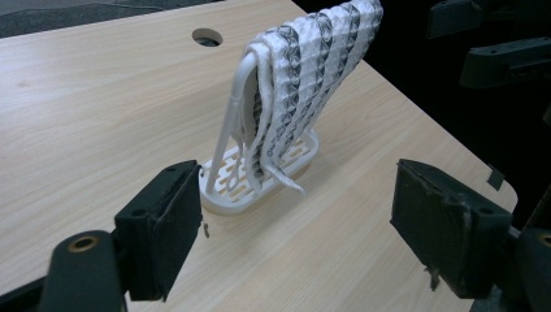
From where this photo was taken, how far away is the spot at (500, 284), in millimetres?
64 millimetres
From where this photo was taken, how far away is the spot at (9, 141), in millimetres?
279 millimetres
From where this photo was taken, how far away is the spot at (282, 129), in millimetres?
200 millimetres
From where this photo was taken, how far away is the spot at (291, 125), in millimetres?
214 millimetres
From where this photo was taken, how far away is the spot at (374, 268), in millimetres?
315 millimetres
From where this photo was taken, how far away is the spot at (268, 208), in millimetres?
319 millimetres
